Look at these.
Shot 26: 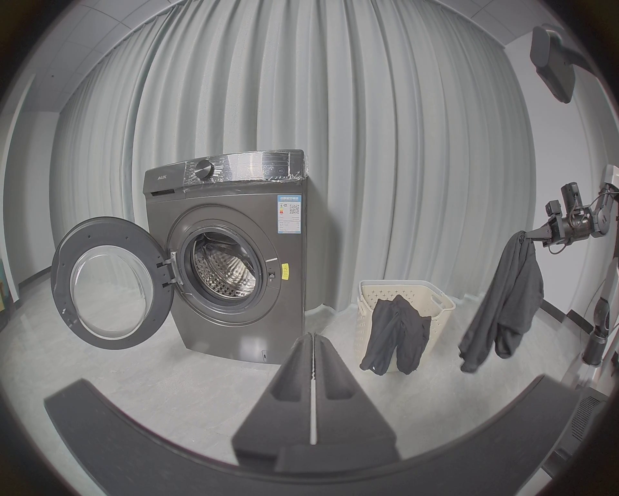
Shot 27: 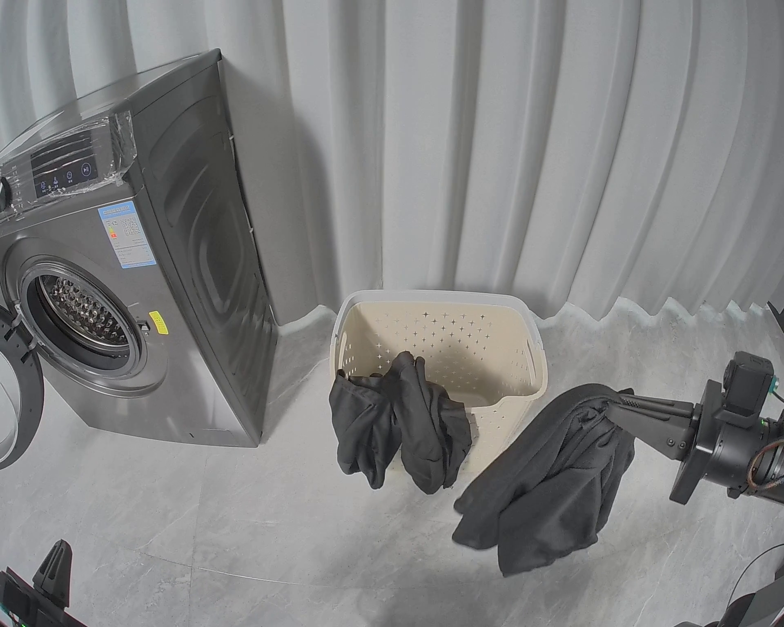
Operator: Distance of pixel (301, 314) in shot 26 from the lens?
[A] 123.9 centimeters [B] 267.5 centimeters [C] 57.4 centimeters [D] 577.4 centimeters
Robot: C
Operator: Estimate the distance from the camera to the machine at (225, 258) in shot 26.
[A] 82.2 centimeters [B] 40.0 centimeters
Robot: A
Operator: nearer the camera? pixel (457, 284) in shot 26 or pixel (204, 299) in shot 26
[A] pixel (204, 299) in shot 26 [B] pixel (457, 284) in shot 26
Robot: A
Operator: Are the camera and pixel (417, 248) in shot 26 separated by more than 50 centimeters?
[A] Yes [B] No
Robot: A
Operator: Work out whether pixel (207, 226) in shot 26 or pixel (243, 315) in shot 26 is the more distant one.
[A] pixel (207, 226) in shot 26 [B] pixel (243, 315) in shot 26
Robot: B
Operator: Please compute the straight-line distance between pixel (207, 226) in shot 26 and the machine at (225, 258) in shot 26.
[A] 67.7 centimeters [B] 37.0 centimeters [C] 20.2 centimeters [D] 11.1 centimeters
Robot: B
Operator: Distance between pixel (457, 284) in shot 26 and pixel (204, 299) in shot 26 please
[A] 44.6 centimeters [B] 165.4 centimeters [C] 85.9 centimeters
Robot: B
